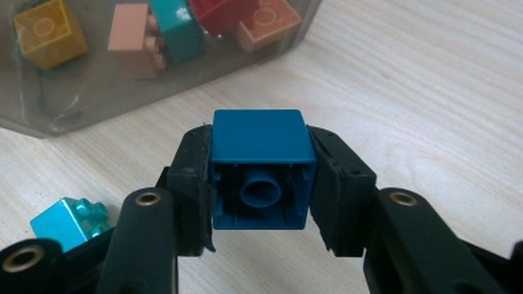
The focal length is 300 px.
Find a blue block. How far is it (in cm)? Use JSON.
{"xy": [262, 155], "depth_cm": 8.7}
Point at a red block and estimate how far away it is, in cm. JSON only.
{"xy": [224, 3], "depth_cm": 12.5}
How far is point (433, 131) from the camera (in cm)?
17.3
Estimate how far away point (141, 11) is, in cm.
11.1
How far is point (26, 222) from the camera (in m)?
0.167
